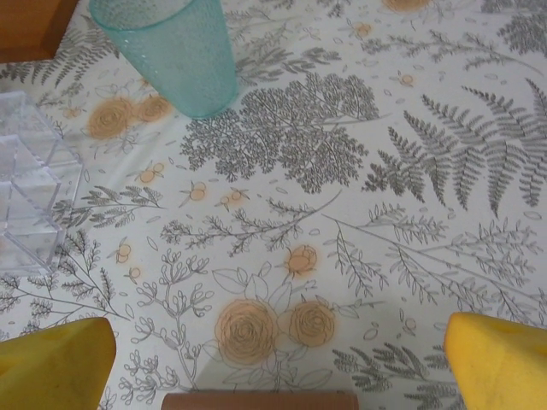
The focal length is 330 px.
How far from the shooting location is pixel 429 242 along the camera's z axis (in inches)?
8.19

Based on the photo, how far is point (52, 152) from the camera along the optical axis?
29.2 centimetres

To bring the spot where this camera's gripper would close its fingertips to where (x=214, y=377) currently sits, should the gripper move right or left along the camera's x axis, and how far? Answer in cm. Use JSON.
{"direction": "left", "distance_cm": 3.8}

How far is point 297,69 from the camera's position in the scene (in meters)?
0.279

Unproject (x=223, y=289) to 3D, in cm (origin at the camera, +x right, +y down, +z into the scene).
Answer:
(-3.4, 5.6, 21.9)

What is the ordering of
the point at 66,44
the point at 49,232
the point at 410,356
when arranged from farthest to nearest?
1. the point at 66,44
2. the point at 49,232
3. the point at 410,356

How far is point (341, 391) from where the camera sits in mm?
185

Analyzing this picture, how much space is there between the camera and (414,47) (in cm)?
26.8

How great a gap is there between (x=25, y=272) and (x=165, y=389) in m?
0.144

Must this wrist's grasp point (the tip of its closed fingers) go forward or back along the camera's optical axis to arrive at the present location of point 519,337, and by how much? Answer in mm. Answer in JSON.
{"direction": "back", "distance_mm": 20}

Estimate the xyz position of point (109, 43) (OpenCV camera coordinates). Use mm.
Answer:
(-169, -163, 336)

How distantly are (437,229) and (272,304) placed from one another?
4.51 inches

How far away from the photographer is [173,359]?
8.15 inches

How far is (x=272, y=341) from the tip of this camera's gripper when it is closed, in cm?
11.8

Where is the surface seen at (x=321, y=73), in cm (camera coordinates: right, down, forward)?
(3.8, -10.8, 27.3)

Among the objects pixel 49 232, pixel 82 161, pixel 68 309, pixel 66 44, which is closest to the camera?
pixel 68 309

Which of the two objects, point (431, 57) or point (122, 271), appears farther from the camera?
point (431, 57)

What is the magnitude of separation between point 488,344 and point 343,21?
0.290 metres

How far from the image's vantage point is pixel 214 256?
0.750 feet

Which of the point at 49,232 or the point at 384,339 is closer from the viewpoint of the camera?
the point at 384,339

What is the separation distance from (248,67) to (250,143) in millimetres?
79

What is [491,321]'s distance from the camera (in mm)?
84

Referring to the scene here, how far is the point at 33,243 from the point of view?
0.258 metres

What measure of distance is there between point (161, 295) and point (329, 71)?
215 millimetres

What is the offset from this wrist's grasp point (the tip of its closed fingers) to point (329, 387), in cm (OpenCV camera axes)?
(2.9, 6.7, 9.4)

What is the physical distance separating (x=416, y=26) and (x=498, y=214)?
0.171 m

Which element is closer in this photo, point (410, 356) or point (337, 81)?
point (410, 356)
